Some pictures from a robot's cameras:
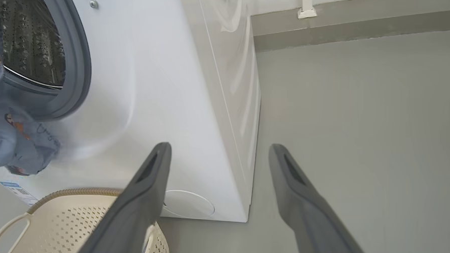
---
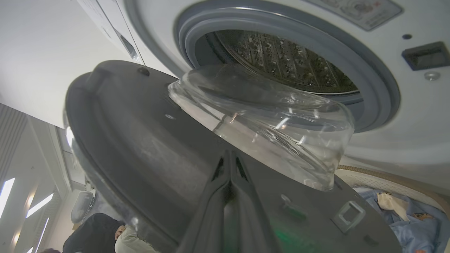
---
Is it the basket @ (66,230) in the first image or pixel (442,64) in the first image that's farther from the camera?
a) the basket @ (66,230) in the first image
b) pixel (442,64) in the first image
b)

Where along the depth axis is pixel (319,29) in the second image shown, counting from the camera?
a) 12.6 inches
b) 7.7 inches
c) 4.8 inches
c)

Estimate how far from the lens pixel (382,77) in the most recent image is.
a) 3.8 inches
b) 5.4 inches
b)

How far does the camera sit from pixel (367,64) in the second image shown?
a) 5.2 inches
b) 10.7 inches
a)

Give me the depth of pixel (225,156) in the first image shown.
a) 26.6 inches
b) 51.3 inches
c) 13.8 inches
c)

